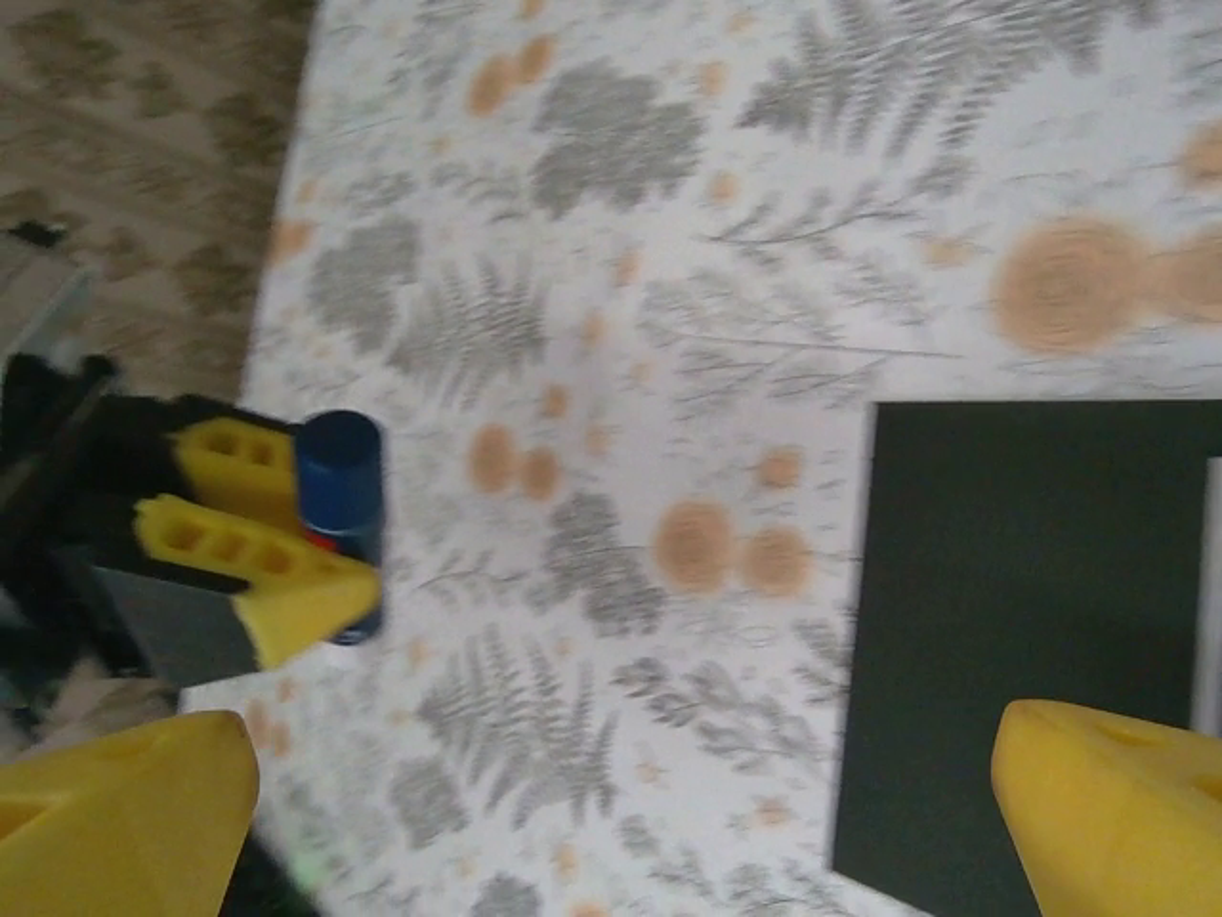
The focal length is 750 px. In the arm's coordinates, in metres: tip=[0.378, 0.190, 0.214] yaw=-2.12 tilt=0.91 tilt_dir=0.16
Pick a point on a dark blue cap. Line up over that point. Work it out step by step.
Dark blue cap: pixel (337, 444)
Where the gripper would land: (1012, 654)
Gap right in the picture ≈ -0.121 m
Gap up in the picture ≈ 0.062 m
Picture right, in the arm's axes = (cos(yaw), sin(yaw)) = (cos(-2.12), sin(-2.12)) = (-0.522, -0.853)
Picture up, in the arm's axes = (-sin(yaw), cos(yaw)) = (0.853, -0.522)
Move = gap right × picture right + gap up × picture up = -0.121 × (-0.522, -0.853) + 0.062 × (0.853, -0.522) = (0.116, 0.071) m
New position = tip + move = (0.378, 0.190) + (0.116, 0.071) = (0.494, 0.261) m
Length of the move = √(0.116² + 0.071²) = 0.136 m
Already lined up (within 0.02 m)? 0.136 ≥ 0.02, so no
